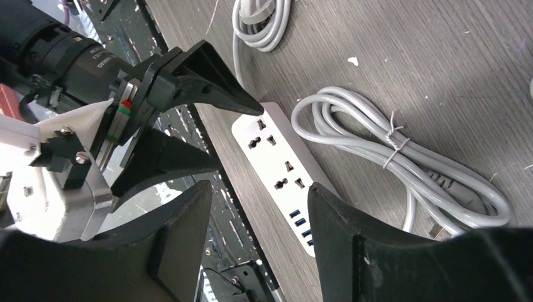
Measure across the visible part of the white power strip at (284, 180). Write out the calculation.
Real size ~ 5.6 cm
Endpoints: (268, 191), (316, 162)
Size in the image = sqrt((316 - 268)**2 + (191 - 162)**2) = 56 px
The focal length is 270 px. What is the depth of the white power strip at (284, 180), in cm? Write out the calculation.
Depth = focal length * real size / size in the image = 270 * 5.6 / 56 = 27.0 cm
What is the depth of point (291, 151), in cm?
25.6
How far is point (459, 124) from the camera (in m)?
0.209
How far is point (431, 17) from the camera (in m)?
0.207
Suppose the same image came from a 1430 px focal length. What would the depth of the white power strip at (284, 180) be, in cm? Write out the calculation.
Depth = focal length * real size / size in the image = 1430 * 5.6 / 56 = 143.0 cm
